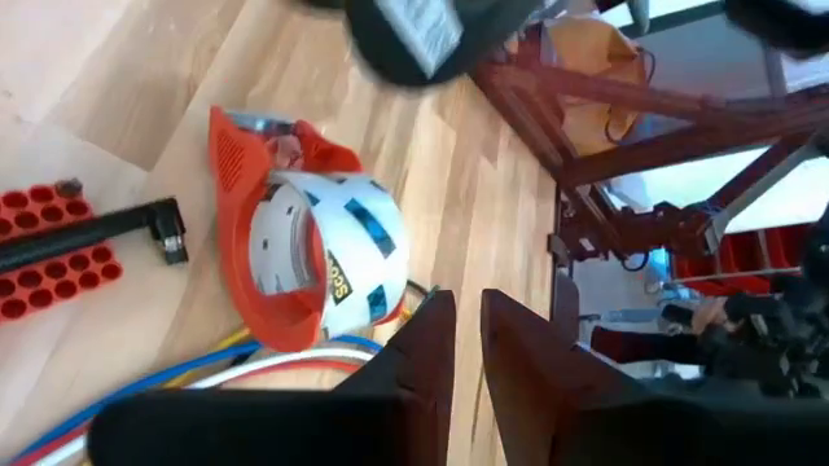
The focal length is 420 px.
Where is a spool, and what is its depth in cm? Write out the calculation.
Location: (289, 272)
Edges: (219, 233), (399, 214)
Apparent span = √((399 - 219)² + (233 - 214)²) = 181 px
Real span ≈ 9.3 cm
Depth = focal length × real span / apparent span = 420 × 9.3 / 181 = 21.6 cm
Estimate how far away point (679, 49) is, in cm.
119.1
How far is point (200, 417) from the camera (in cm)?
3.5
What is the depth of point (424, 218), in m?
0.364
